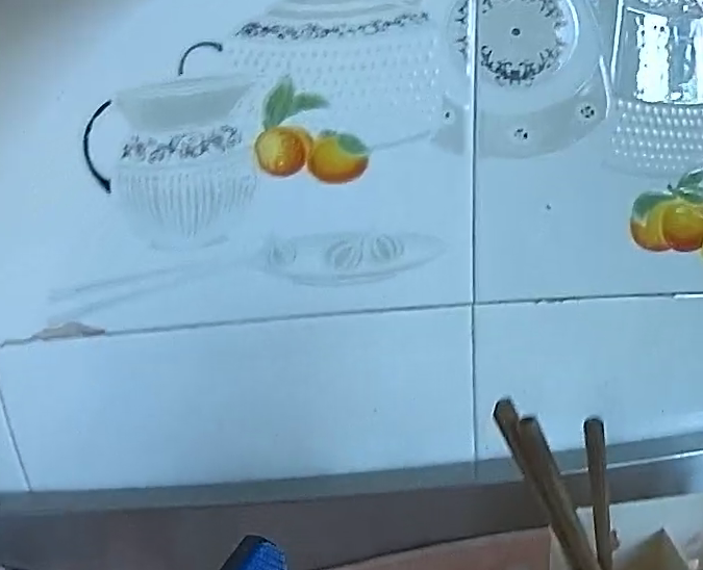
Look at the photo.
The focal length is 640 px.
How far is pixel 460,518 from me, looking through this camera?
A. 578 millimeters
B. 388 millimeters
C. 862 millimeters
B
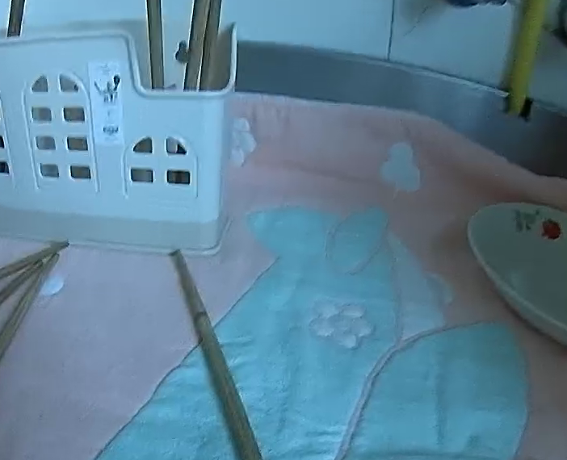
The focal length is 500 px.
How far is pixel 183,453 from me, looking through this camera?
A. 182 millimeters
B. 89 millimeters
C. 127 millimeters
A
